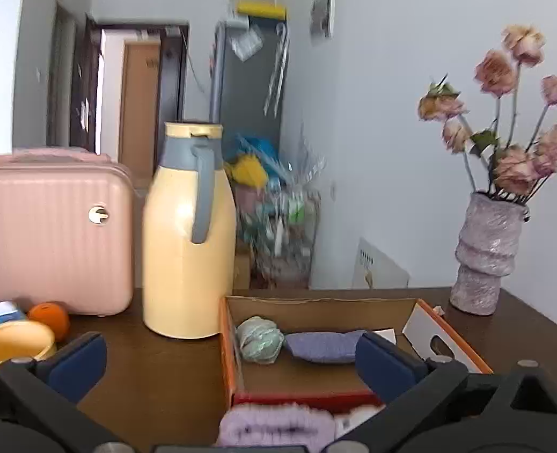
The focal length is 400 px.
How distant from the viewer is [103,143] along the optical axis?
15.229 ft

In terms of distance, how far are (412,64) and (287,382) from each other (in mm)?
1294

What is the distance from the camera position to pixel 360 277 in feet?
5.753

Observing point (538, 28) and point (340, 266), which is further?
point (340, 266)

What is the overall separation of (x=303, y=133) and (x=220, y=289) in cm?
220.6

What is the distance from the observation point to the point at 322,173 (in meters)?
2.305

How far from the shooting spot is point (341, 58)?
2.039 m

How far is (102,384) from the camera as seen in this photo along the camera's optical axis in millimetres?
440

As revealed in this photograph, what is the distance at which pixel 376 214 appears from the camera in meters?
1.691

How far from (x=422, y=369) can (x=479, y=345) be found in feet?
2.156

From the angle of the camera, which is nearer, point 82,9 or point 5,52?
point 5,52

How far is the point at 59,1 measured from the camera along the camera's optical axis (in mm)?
2794

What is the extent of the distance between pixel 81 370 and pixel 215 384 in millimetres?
409

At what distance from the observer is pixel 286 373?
520 millimetres

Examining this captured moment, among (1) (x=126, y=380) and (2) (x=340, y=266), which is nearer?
(1) (x=126, y=380)

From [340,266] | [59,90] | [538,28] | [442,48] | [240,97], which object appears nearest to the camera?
[538,28]

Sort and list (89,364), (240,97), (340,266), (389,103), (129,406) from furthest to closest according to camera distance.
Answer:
(240,97) → (340,266) → (389,103) → (129,406) → (89,364)

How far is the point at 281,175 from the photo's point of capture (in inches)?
100.68

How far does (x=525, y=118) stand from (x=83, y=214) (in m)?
1.004

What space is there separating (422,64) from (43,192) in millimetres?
1305

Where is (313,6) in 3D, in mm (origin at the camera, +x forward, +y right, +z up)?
(2341, 263, 1435)

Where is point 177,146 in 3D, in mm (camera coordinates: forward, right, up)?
(524, -134, 109)

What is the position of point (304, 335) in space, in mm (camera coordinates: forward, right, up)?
(549, 38, -152)
